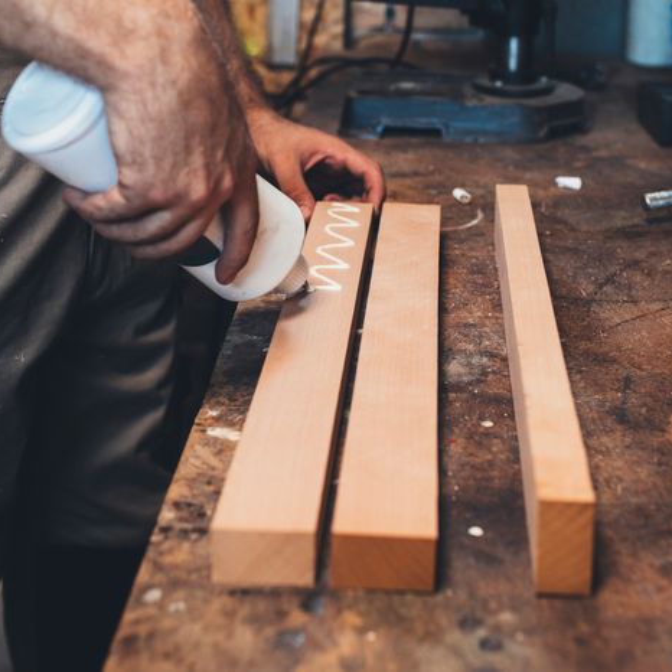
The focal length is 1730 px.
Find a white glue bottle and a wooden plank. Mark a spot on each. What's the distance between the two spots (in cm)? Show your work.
White glue bottle: pixel (91, 169), depth ≈ 108.8 cm
Wooden plank: pixel (544, 407), depth ≈ 109.1 cm
Difference in the image plane ≈ 32.2 cm
Depth difference = 109.1 − 108.8 = 0.3 cm
Distance = √(difference in the image plane² + depth difference²) = √(32.2² + 0.3²) = 32.2 cm
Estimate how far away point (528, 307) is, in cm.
124.6
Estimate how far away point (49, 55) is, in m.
1.071
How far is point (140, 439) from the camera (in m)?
1.523
